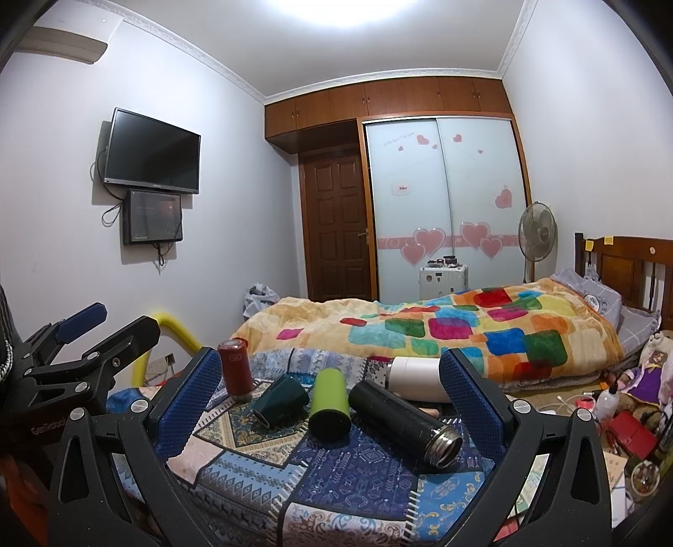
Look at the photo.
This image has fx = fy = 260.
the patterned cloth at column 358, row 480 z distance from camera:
25.7 centimetres
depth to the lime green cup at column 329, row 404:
35.8 centimetres
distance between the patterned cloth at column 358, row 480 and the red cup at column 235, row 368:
31.3 centimetres
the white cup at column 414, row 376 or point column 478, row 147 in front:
The white cup at column 414, row 376
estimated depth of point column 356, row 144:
275.2 centimetres
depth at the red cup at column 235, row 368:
46.4 centimetres
